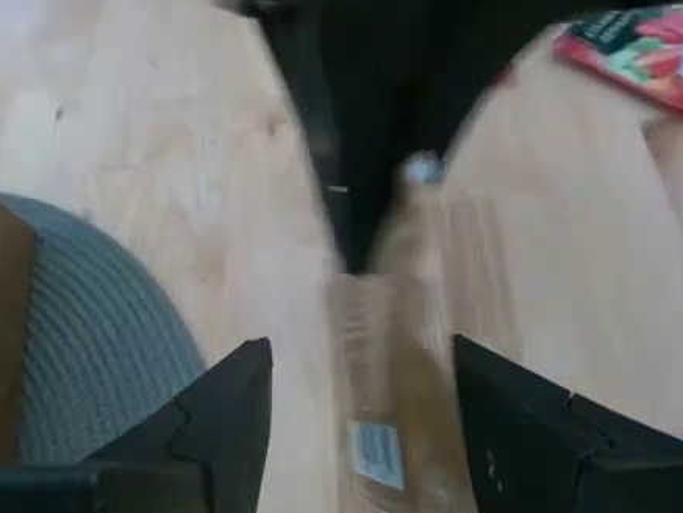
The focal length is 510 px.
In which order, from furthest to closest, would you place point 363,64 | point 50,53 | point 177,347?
point 50,53, point 177,347, point 363,64

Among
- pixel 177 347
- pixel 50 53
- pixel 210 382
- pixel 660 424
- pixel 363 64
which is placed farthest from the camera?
pixel 50 53

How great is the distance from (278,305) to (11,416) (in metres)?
0.120

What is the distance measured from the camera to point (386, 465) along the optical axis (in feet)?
0.594

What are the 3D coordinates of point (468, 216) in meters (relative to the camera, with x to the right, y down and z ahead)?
(0.053, -0.017, 0.221)

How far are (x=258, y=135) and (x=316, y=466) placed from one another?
15.9cm

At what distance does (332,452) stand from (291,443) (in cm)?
1.6

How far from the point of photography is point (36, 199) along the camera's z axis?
25.5 cm

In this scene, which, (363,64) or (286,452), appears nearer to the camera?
(363,64)

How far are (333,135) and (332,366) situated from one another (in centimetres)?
11.4

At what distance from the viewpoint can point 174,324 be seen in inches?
8.39

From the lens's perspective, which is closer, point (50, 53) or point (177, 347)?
point (177, 347)

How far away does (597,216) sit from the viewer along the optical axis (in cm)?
21.4

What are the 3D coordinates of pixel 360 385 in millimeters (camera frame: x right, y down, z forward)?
(7, 49, 194)

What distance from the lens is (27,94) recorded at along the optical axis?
292mm

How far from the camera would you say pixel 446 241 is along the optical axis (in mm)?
217

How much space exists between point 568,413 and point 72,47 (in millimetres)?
345

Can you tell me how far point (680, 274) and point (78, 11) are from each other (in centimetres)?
36.7

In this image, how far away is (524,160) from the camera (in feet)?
0.754

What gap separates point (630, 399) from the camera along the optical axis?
182 millimetres

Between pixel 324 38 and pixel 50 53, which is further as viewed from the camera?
pixel 50 53

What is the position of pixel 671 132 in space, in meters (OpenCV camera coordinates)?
(0.141, -0.053, 0.227)

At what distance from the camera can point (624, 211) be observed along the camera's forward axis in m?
0.214
